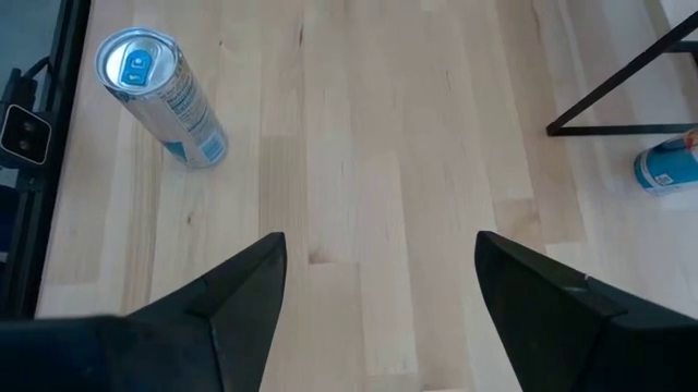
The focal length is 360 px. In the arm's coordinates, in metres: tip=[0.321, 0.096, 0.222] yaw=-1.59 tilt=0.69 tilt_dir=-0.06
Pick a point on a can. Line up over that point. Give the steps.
Can: at (144, 72)
Where the gripper would land: (352, 295)
Offset right in the image: about -0.139 m
Offset up in the image: about 0.130 m
Image right, in the arm's axes = (cos(yaw), sin(yaw)) = (cos(-1.59), sin(-1.59)) = (-0.019, -1.000)
Image up, in the arm's axes = (-sin(yaw), cos(yaw)) = (1.000, -0.019)
Move = offset right * image right + offset up * image up = -0.139 * (-0.019, -1.000) + 0.130 * (1.000, -0.019) = (0.133, 0.137) m
New position = tip + move = (0.321, 0.096) + (0.133, 0.137) = (0.454, 0.233) m
Length of the move = sqrt(0.133^2 + 0.137^2) = 0.191 m
Lined up already (within 0.02 m)? 0.191 >= 0.02, so no
